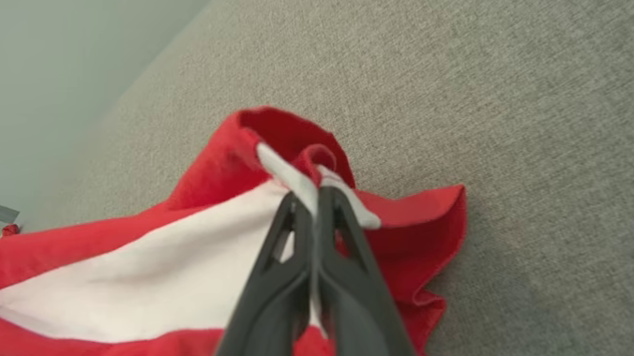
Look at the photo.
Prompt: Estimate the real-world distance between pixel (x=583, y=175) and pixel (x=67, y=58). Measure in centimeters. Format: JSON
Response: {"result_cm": 82.1}

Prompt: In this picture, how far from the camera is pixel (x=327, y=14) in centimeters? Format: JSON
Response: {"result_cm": 26.1}

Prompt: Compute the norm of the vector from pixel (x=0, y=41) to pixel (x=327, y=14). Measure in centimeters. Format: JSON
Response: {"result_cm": 70.6}

